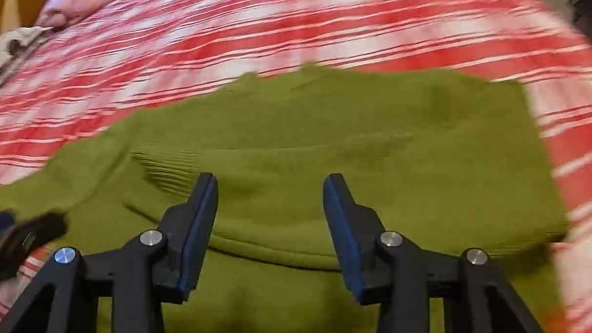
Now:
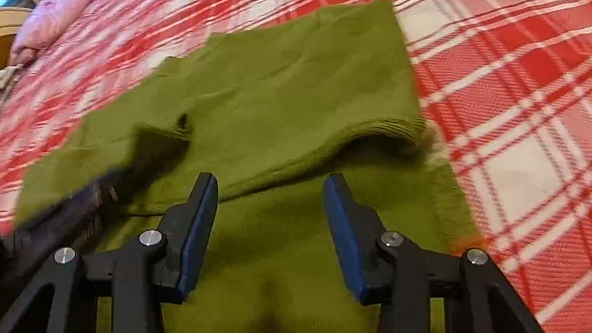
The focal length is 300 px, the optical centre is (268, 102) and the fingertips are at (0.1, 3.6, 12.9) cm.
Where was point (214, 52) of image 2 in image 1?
[315, 85]
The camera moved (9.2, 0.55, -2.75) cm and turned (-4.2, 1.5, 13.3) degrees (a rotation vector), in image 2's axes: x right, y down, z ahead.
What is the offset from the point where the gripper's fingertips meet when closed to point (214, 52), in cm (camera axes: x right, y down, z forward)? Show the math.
Same point in image 1: (315, 85)
Lens distortion: small
With the camera's turn undone = (315, 85) rotated by (4.2, -1.5, -13.3) degrees = (300, 54)
Disparity in x = 300 - 214 = 86 px
Pixels from centre = 300 - 268 = 32 px
Depth = (focal length * move right - pixels from centre * move ahead) / disparity = (300 * 9.2 - 32 * (-2.75)) / 86 = (2760 - (-88)) / 86 = 2848 / 86 = 33.1 cm
Right of the camera ~ -6.1 cm
Down from the camera ~ -5.6 cm
Offset = (right, down, depth) - fingertips = (-6.1, -5.6, 33.1) - (0.1, 3.6, 12.9) = (-6.2, -9.2, 20.2) cm
Between the fingers? no
